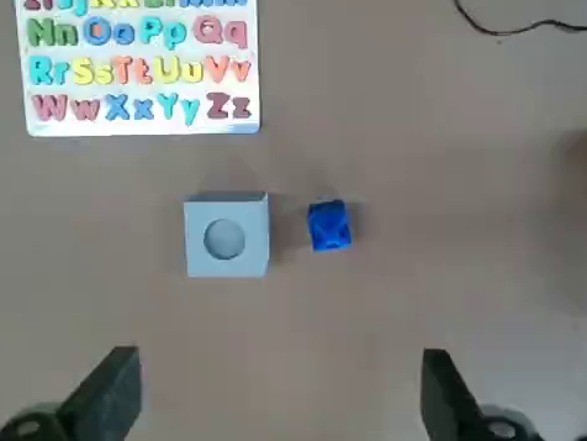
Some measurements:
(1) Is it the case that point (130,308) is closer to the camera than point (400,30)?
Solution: no
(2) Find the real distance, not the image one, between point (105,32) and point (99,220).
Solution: 24.0 cm
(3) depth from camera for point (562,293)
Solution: 63.9 cm
